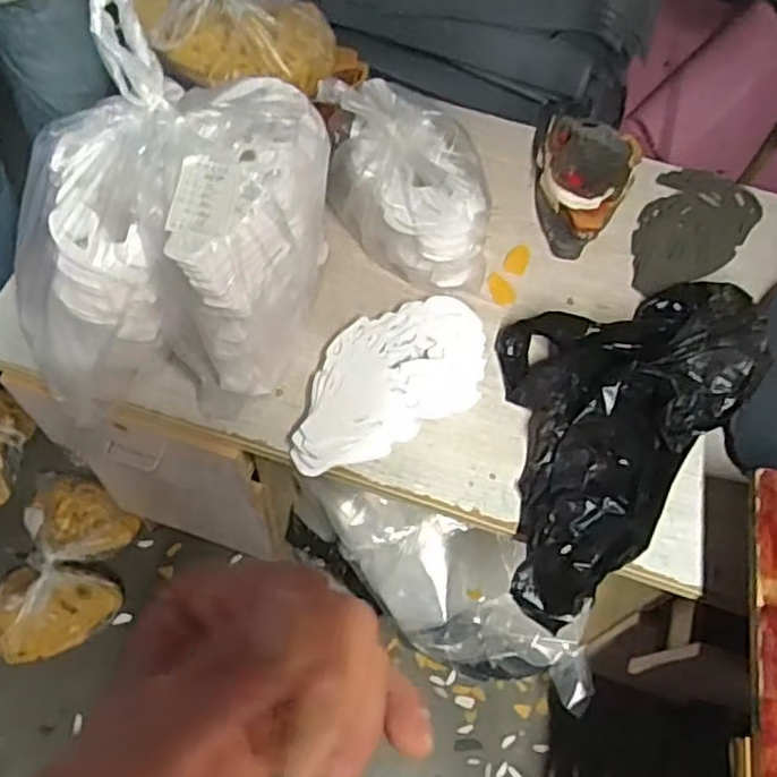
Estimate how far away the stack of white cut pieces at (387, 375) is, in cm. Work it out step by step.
Opposite edges: (289, 441), (484, 330)
True size: about 24.9 cm
Size in pixels = sqrt((484 - 289)^2 + (441 - 330)^2) = 224 px
Focal length: about 760 px
Distance from the camera = focal length * true size / size in pixels = 760 * 24.9 / 224 = 84.5 cm
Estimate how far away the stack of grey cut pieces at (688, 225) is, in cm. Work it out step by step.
Opposite edges: (636, 220), (761, 219)
True size: about 16.6 cm
Size in pixels = sqrt((761 - 636)^2 + (220 - 219)^2) = 125 px
Distance from the camera = focal length * true size / size in pixels = 760 * 16.6 / 125 = 100.9 cm
